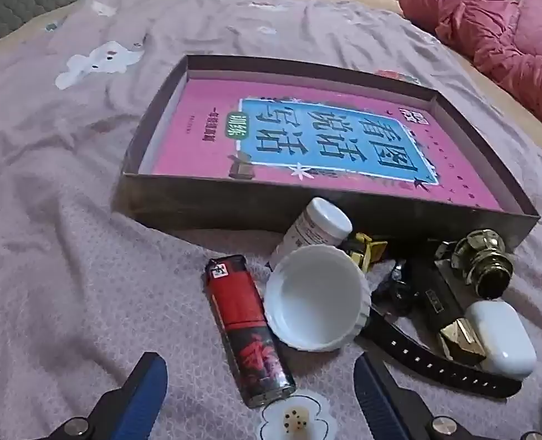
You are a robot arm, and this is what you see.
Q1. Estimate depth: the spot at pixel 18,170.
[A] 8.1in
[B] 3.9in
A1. [A]

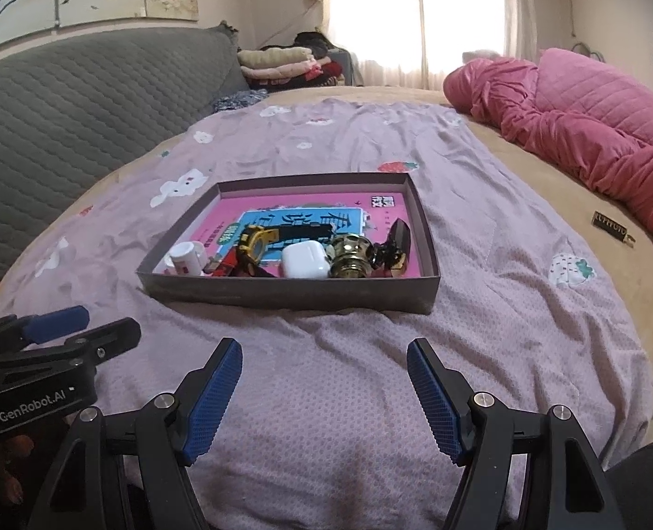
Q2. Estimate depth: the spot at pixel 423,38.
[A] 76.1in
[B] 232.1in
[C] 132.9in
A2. [A]

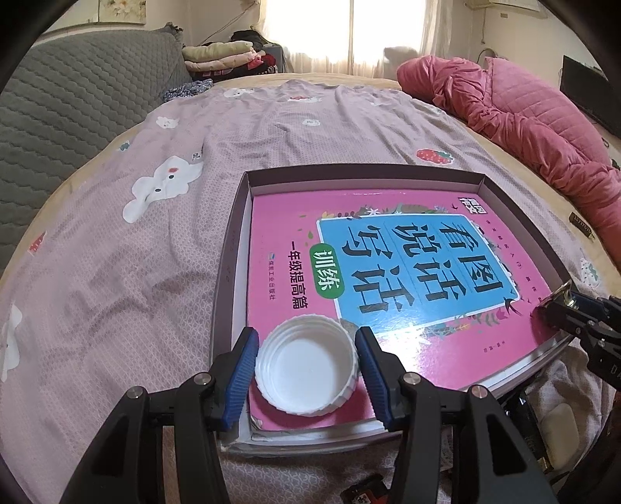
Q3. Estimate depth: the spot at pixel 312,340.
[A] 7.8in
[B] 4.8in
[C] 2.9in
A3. [B]

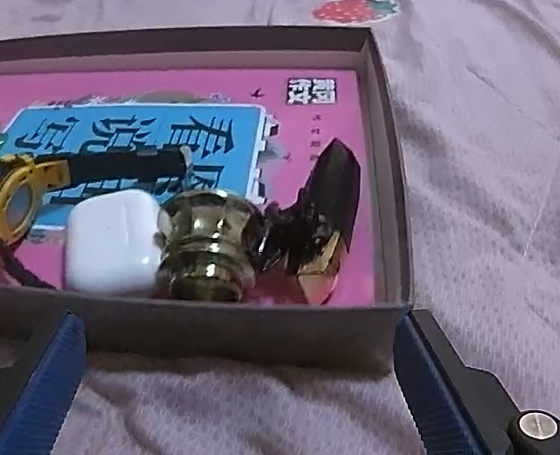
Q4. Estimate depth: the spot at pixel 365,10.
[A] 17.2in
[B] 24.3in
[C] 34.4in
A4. [A]

